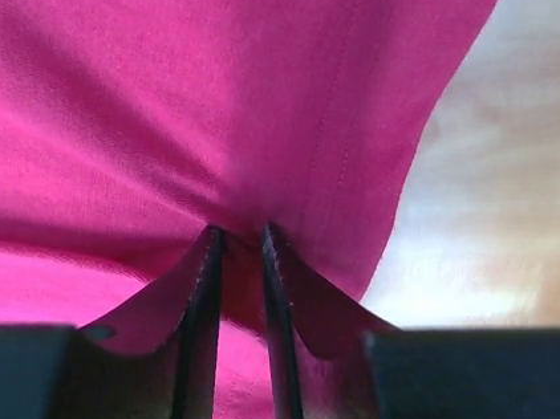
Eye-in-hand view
Query: Give me the side offset to the red cloth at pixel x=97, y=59, measured from the fingertips. [mm]
Result: The left-right offset of the red cloth with respect to the end effector is 34 mm to the left.
Query: Compute the distance along the gripper's forward axis from the finger tips to the red cloth. [mm]
Result: The along-axis distance from the fingertips to the red cloth works out to 17 mm.
